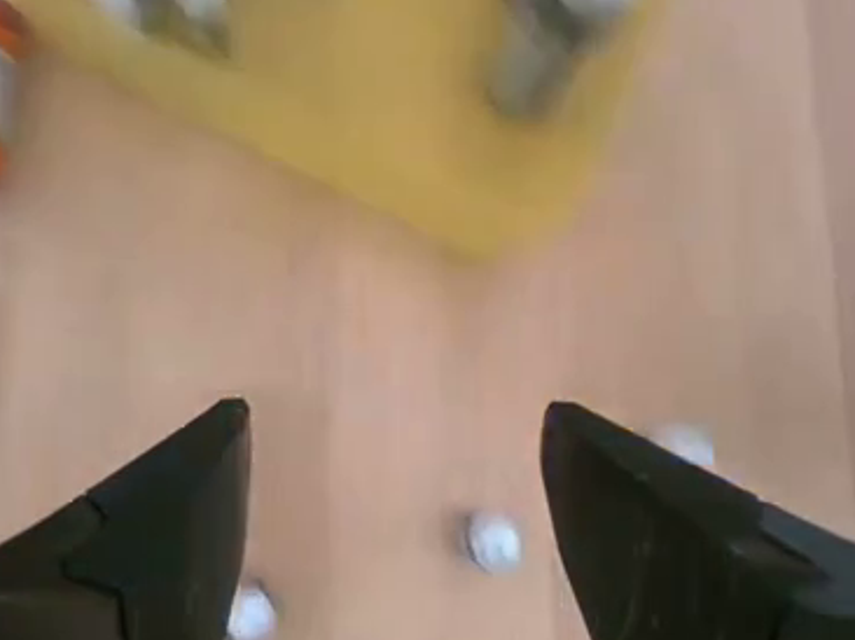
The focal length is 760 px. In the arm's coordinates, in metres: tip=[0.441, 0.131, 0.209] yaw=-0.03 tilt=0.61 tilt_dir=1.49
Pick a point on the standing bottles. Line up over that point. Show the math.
Standing bottles: at (489, 536)
Spot straight below the gripper: (337, 492)
Error right in the picture ≈ 0.057 m
Error up in the picture ≈ -0.016 m
Picture right, in the arm's axes = (cos(yaw), sin(yaw)) = (cos(-0.03), sin(-0.03)) = (1.000, -0.030)
Picture up, in the arm's axes = (-sin(yaw), cos(yaw)) = (0.030, 1.000)
Move = error right × picture right + error up × picture up = 0.057 × (1.000, -0.030) + (-0.016) × (0.030, 1.000) = (0.057, -0.018) m
New position = tip + move = (0.441, 0.131) + (0.057, -0.018) = (0.498, 0.113) m
Distance to move = √(0.057² + (-0.018)²) = 0.060 m
Already lined up (within 0.02 m)? 0.060 ≥ 0.02, so no
